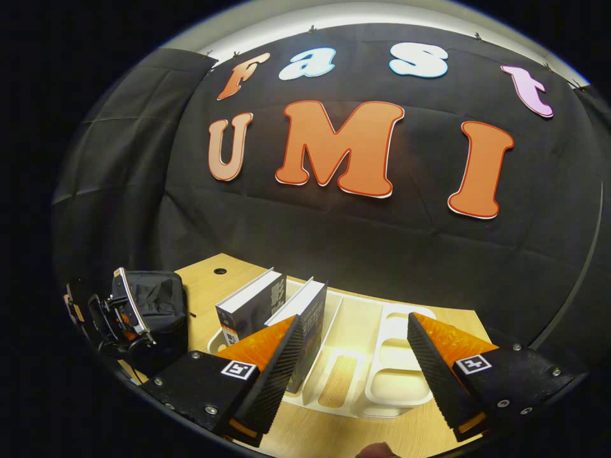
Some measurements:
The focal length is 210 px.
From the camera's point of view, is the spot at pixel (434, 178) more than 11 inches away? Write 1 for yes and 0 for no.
1
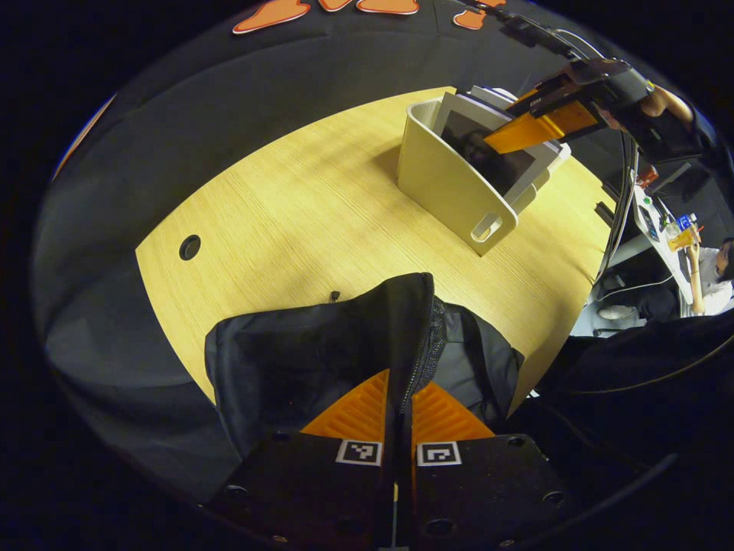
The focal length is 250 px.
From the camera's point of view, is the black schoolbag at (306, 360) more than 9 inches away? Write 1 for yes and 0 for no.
1
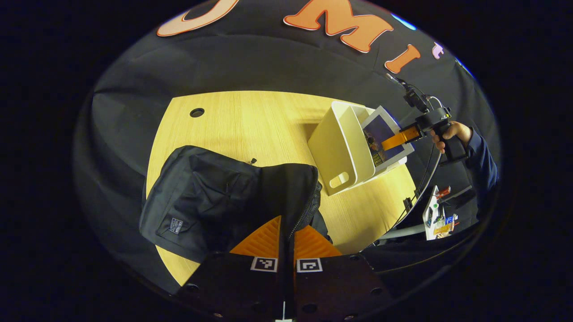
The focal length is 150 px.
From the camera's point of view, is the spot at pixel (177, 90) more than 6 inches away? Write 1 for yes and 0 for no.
1
